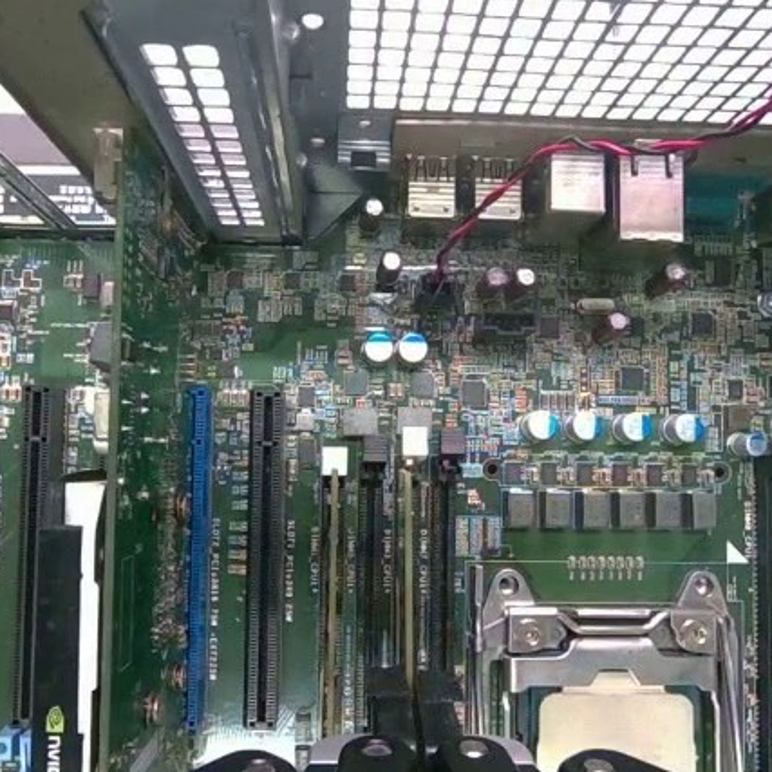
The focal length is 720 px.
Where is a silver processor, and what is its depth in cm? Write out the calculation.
Pixel: (611, 724)
Edge pixels: (538, 721), (696, 727)
Span in pixels = sqrt((696 - 538)^2 + (727 - 721)^2) = 158 px
Actual span ≈ 4.4 cm
Distance = focal length * actual span / span in pixels = 720 * 4.4 / 158 = 20.1 cm
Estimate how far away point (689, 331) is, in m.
0.208
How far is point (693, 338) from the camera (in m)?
0.208
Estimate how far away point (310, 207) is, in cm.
20.5
